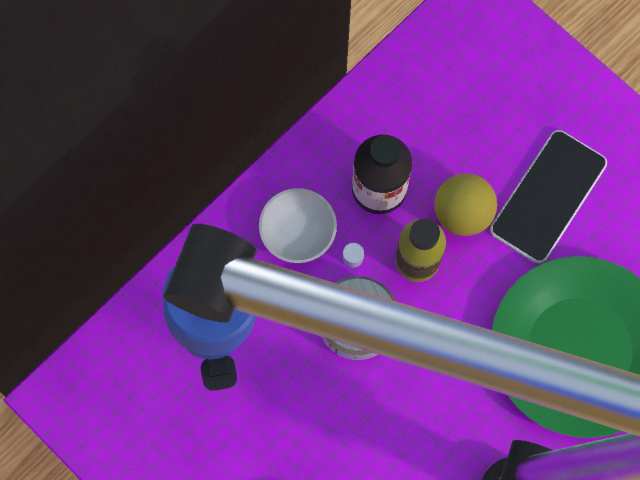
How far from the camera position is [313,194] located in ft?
5.264

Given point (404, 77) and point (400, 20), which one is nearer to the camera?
point (404, 77)

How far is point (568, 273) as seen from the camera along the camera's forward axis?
5.221 feet

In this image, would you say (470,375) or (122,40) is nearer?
(470,375)

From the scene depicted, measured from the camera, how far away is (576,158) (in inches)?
64.33

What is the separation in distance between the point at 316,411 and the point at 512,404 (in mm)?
206

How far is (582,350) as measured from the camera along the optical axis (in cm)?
158.0

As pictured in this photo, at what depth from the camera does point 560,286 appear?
159.3 cm

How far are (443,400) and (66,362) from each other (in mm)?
399

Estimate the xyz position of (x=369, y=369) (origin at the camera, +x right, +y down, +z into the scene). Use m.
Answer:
(0.052, 0.137, 1.577)

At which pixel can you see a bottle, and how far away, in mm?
[420,250], 1516 mm

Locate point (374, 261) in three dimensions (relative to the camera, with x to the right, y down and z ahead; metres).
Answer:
(0.059, 0.023, 1.609)

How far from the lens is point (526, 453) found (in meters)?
1.394

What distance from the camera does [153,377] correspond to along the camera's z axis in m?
1.573

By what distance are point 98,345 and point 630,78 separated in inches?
49.87

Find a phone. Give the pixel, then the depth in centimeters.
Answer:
(548,196), 162.2 centimeters

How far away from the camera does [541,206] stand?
161.9 centimetres

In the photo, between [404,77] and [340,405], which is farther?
[404,77]

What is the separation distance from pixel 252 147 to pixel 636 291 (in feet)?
2.921
